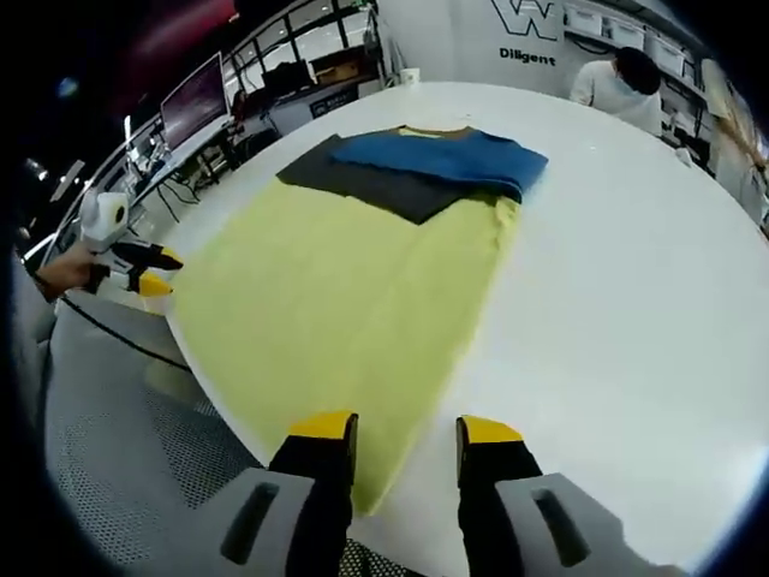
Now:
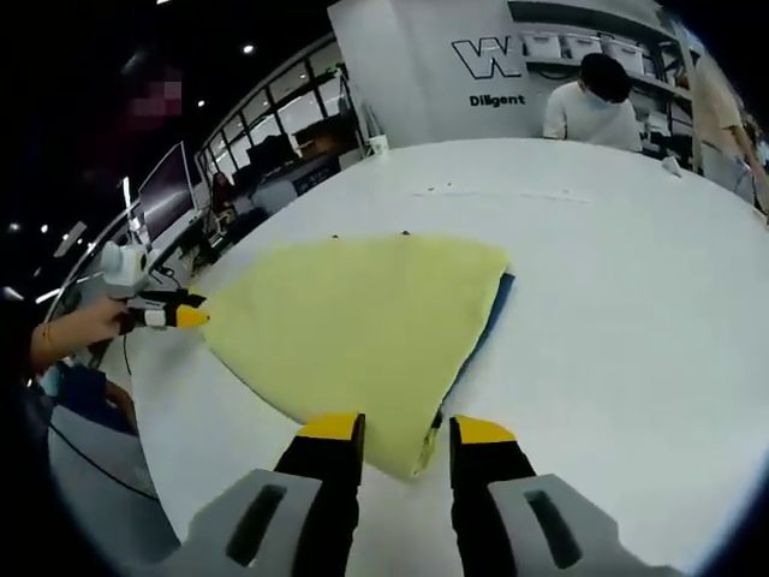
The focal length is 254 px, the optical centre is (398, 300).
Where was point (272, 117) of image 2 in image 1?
[288, 45]
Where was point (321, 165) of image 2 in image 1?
[340, 90]
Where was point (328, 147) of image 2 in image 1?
[348, 75]
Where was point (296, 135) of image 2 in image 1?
[313, 62]
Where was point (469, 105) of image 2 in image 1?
[498, 55]
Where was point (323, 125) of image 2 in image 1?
[344, 55]
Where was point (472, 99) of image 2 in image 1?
[502, 50]
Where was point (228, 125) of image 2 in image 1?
[240, 52]
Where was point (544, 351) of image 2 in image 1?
[565, 221]
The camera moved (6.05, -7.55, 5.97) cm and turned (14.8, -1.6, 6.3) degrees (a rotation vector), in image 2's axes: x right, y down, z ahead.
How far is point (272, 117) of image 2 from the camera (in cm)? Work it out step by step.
Match in image 1: (288, 45)
Lens distortion: too large to triangulate
Estimated depth ≈ 308.0 cm
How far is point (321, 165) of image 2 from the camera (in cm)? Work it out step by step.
Match in image 1: (340, 90)
Lens distortion: too large to triangulate
Estimated depth ≈ 200.9 cm
